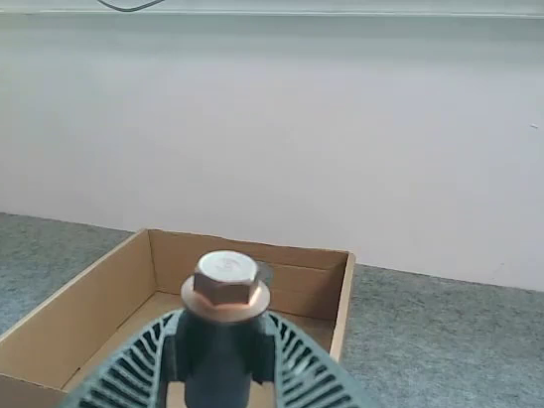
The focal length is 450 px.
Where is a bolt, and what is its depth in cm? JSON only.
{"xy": [225, 277], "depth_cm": 10.6}
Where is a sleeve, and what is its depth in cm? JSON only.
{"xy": [217, 382], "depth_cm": 11.5}
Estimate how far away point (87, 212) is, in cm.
55.4
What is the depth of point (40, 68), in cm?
49.4
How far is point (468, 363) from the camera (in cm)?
33.1
